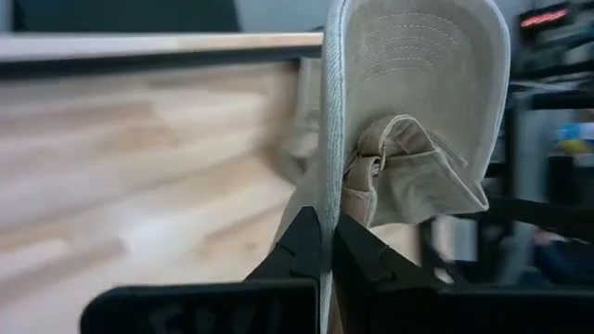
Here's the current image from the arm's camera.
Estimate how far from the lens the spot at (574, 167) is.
99.9 cm
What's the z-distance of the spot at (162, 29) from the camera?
37.7 cm
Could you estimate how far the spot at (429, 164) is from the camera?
16.4 cm
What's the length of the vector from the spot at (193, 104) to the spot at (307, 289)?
40.5 cm
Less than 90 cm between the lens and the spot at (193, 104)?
yes
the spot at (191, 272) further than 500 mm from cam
no
